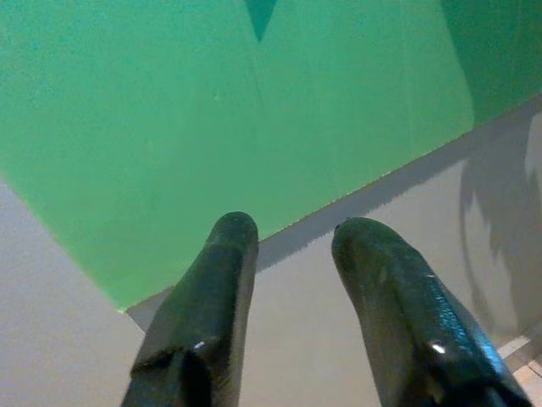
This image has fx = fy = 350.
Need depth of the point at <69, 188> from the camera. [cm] 21.5 cm or so.
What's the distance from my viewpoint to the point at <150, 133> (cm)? 21.9 cm or so.
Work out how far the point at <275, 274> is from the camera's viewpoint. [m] About 0.333 m.
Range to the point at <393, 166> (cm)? Estimated at 32.1 cm.
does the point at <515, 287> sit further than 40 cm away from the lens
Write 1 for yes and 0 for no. 1
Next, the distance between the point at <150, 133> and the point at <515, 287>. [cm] My estimate is 64.7 cm.
